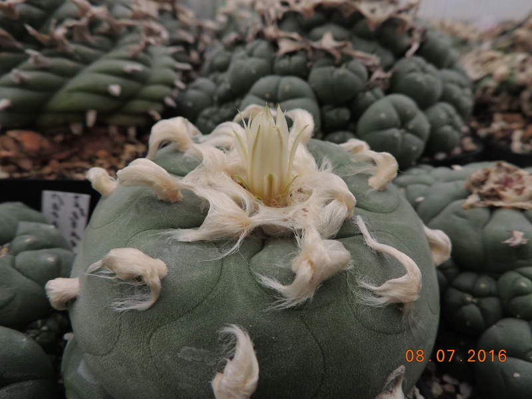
Would you mind estimating how wide the white plant label is?
Answer:
That'd be about 0.015 meters.
Can I get the width of the white wool tuft at pixel (398,285)?
Answer:
About 0.010 meters across.
Which of the white wool tuft at pixel (398,285) and the white plant label is at the front, depth-wise?
Answer:
That's the white wool tuft.
